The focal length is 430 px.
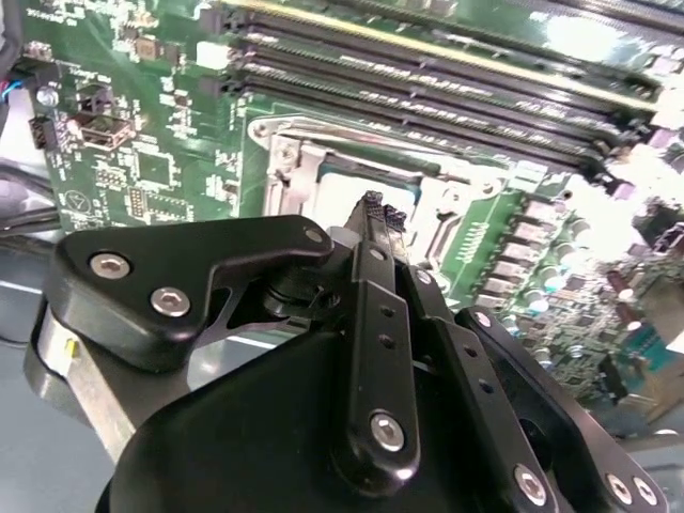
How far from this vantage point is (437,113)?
6.09 inches

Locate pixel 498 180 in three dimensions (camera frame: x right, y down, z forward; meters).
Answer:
(0.063, -0.030, 0.169)

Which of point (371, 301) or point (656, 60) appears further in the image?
point (656, 60)

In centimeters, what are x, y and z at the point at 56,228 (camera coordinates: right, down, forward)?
(-15.2, -1.4, 22.5)

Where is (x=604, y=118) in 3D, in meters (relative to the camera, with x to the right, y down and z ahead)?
(0.093, -0.048, 0.147)

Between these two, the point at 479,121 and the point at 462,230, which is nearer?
the point at 479,121

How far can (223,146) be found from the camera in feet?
0.574

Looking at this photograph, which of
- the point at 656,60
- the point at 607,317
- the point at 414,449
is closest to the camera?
the point at 414,449

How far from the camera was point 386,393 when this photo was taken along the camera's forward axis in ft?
0.226

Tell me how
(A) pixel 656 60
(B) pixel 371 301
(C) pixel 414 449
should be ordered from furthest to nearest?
(A) pixel 656 60, (B) pixel 371 301, (C) pixel 414 449

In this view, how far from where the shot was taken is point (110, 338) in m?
0.068

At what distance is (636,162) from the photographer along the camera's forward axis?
0.142 meters

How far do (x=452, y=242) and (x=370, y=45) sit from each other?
90mm

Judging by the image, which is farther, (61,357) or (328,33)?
(328,33)

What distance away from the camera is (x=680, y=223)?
0.523ft

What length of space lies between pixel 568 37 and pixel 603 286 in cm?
11.4

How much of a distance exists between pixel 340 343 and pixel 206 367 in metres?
0.156

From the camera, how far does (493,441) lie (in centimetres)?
6.9

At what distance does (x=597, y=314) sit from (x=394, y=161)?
0.424ft

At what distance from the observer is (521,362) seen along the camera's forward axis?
106 mm

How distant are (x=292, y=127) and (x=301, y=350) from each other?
0.108m

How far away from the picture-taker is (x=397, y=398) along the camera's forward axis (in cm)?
6.9

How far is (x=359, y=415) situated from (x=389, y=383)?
0.011 metres
